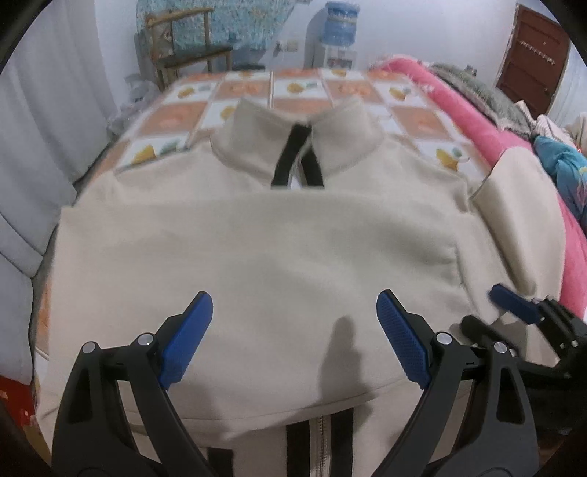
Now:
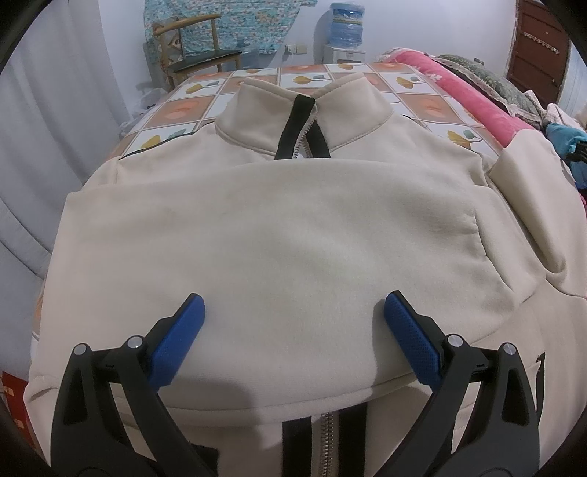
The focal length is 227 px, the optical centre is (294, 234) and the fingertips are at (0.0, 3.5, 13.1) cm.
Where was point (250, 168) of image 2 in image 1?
[249, 197]
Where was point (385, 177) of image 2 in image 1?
[376, 210]
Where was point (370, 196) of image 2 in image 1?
[361, 227]
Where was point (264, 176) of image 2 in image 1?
[263, 205]
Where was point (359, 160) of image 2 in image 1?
[352, 192]
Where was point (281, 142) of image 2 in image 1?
[277, 168]
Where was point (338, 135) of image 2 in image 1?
[332, 161]
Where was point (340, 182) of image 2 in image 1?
[334, 213]
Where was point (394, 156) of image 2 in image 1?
[384, 183]
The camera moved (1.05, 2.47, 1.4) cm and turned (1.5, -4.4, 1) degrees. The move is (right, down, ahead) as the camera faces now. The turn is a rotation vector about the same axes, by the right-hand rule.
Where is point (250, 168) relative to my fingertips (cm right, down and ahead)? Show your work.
Same point in image 1: (249, 197)
Lens distortion: small
Corrected for the turn = (249, 197) rotated by (-1.5, 4.4, -1) degrees = (266, 204)
Shift in y = 204 - 168 = 36 px
Pixels from centre = 204 - 234 = -30 px
Depth = (focal length * move down - pixels from centre * move ahead) / shift = (227 * 2.47 - (-30) * 1.4) / 36 = (560.69 - (-42)) / 36 = 602.69 / 36 = 16.7 cm
Right of the camera: about -3.4 cm
Down from the camera: about -5.1 cm
From the fingertips = (right, down, depth) - fingertips = (-3.4, -5.1, 16.7) - (0.0, 3.5, 13.1) = (-3.4, -8.6, 3.6) cm
Between the fingers? no
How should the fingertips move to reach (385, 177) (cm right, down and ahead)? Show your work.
Same point in image 1: (376, 210)
Lens distortion: too large to triangulate
Depth by eye: about 14.7 cm
Right of the camera: about 6.4 cm
Down from the camera: about -4.0 cm
From the fingertips = (right, down, depth) - fingertips = (6.4, -4.0, 14.7) - (0.0, 3.5, 13.1) = (6.4, -7.5, 1.6) cm
Between the fingers? no
